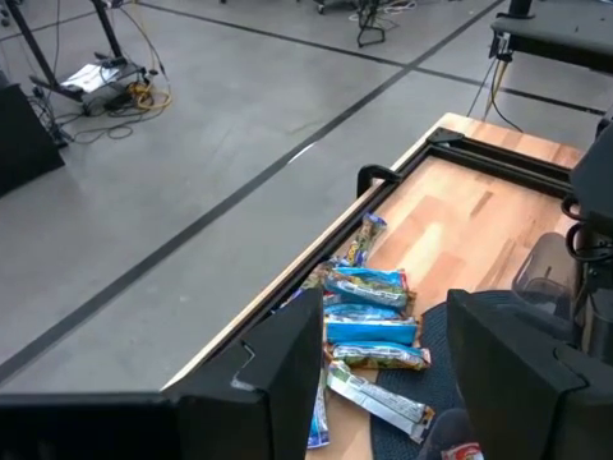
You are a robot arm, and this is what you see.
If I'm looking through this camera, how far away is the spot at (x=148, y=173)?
The camera is 240 cm from the spot at (x=148, y=173).
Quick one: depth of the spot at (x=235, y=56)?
I'd say 346 cm.
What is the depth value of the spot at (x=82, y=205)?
Roughly 224 cm.
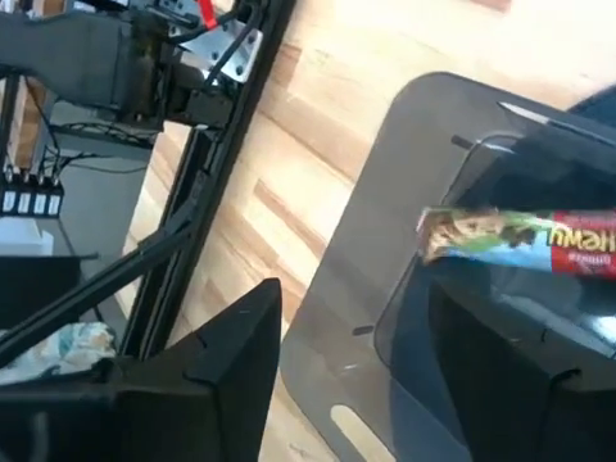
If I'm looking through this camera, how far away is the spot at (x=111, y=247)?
The camera is 265 cm from the spot at (x=111, y=247).
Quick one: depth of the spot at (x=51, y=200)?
I'd say 148 cm.
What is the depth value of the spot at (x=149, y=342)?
Roughly 53 cm.
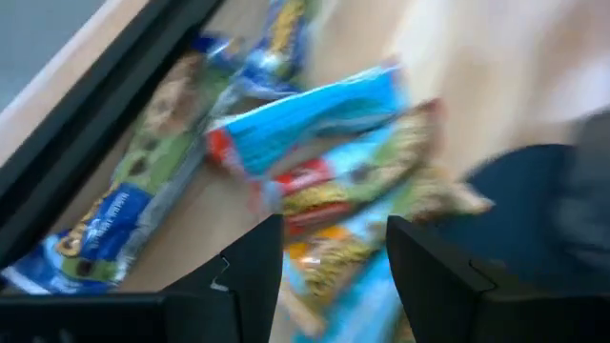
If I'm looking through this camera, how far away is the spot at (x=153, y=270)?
The camera is 14 cm from the spot at (x=153, y=270).
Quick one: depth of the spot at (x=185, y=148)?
I'd say 13 cm.
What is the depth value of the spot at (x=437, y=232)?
Roughly 19 cm.
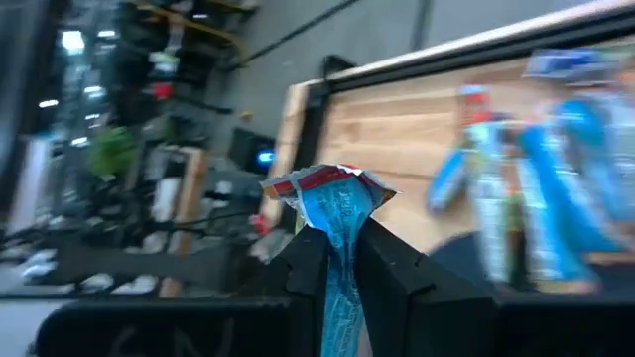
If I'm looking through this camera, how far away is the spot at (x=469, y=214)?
The camera is 34 cm from the spot at (x=469, y=214).
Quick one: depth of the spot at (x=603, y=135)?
I'd say 24 cm.
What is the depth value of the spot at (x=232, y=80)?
Roughly 430 cm.
